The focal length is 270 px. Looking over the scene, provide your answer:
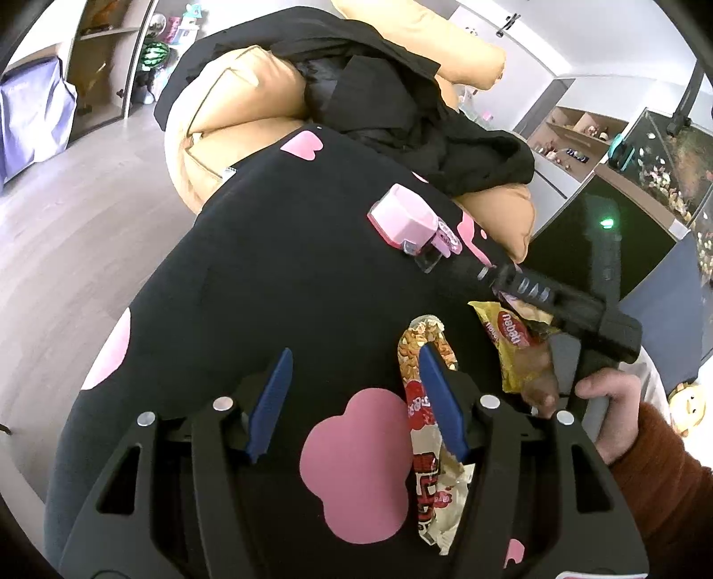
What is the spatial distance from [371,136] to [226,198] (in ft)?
1.103

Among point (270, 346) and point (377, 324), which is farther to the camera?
point (377, 324)

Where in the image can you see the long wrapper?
[421, 401]

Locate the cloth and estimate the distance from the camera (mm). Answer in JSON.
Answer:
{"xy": [268, 276], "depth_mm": 152}

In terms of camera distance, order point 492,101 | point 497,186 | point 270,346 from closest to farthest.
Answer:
point 270,346, point 497,186, point 492,101

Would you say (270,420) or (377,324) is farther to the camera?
(377,324)

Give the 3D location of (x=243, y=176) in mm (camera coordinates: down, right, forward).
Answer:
(-92, -93, 205)

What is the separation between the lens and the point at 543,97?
8.360ft

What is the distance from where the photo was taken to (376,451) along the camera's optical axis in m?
0.123

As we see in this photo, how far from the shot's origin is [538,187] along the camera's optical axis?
2017mm

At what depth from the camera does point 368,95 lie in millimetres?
374

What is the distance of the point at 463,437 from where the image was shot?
0.066 metres

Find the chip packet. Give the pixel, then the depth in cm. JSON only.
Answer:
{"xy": [508, 343], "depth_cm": 24.0}

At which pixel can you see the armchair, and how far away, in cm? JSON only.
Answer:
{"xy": [232, 116], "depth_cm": 31.1}

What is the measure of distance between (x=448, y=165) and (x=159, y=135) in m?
1.376

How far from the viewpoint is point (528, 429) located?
0.063 meters

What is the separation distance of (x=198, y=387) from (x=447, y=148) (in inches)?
24.64

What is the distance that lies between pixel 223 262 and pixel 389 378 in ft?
0.387

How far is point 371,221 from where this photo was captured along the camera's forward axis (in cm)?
25.2

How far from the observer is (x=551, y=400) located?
0.156 meters

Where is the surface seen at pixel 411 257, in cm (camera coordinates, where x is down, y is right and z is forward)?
(-2.6, 5.5, 25.7)

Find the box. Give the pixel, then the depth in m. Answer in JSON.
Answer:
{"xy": [403, 216], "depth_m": 0.234}
